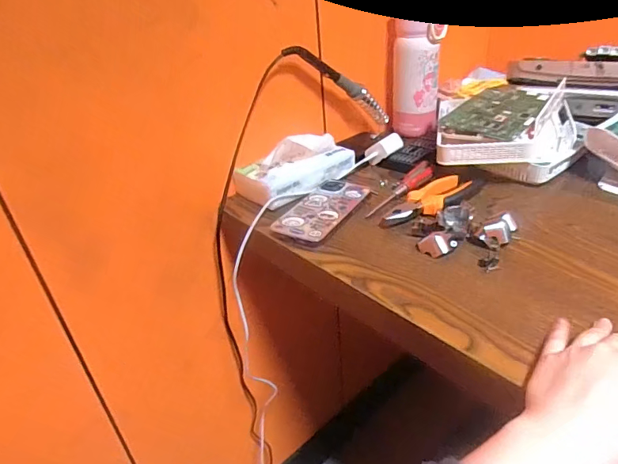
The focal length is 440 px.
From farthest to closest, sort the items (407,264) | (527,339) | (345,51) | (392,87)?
(392,87)
(345,51)
(407,264)
(527,339)

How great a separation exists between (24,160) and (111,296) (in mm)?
195

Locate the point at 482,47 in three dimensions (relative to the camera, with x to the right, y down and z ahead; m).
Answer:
(0.348, -0.370, 0.874)

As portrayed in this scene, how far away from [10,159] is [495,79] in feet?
2.53

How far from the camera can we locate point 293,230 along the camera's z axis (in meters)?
0.50

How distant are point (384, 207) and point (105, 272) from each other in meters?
0.34

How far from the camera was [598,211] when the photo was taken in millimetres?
506

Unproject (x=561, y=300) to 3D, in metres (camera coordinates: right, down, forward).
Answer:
(0.226, 0.061, 0.387)

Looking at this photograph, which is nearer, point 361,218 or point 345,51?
point 361,218

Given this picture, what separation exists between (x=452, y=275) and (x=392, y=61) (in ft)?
1.32

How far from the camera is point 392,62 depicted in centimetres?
69.3

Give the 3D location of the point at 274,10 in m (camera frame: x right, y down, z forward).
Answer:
(-0.040, -0.266, 0.533)

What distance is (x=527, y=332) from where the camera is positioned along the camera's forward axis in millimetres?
358

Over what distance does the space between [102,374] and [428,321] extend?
0.42 meters

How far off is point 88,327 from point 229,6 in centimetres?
40.2

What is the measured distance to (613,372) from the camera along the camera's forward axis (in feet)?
0.91

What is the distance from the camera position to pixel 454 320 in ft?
1.25

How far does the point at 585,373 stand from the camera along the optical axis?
0.28 m

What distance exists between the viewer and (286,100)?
59.8 centimetres

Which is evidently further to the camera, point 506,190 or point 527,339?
point 506,190

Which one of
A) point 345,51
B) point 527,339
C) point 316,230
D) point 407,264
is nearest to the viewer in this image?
point 527,339

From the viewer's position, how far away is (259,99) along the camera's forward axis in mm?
564

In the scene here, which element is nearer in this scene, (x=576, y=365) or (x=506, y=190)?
(x=576, y=365)
